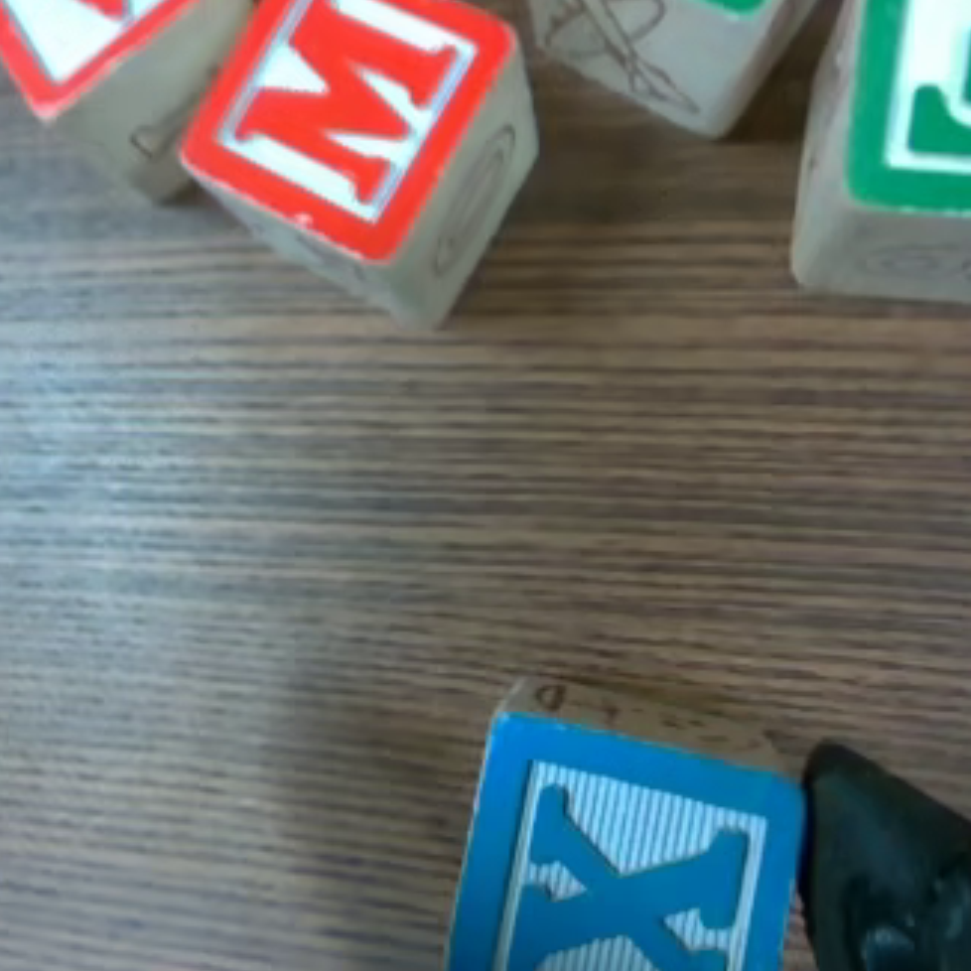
[request] Suppose wrapping paper unrolled sideways across the frame reached the red-marked cube at (361, 141) first and the blue-marked cube at (632, 859) second. Which edge, left or right, did it start at?
[reply] Left.
[request] Say someone nudges the blue-marked cube at (632, 859) straight away from the middle of the picture. Would it slide right or left?
[reply] Right.
